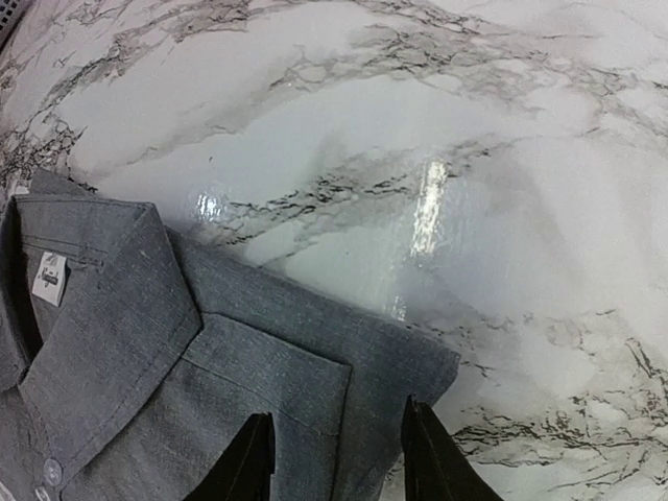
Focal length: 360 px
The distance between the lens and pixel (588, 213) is 105 mm.
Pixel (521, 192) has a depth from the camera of 113 mm.
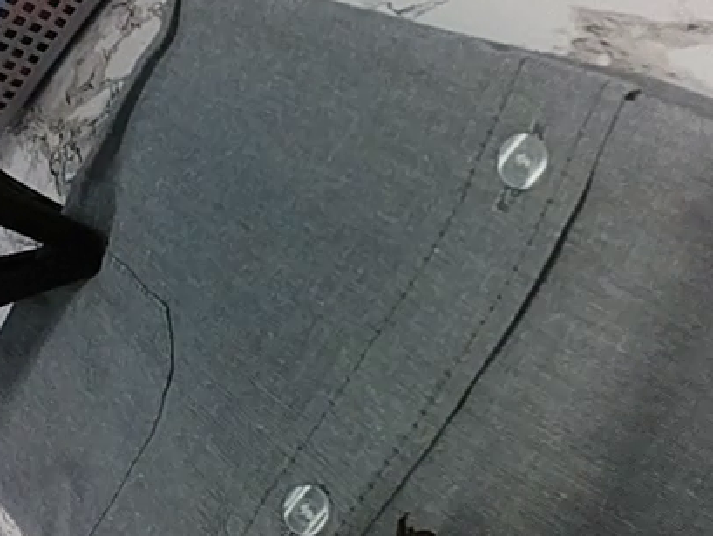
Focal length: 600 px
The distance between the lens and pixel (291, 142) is 164 mm.
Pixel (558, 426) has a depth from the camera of 121 mm.
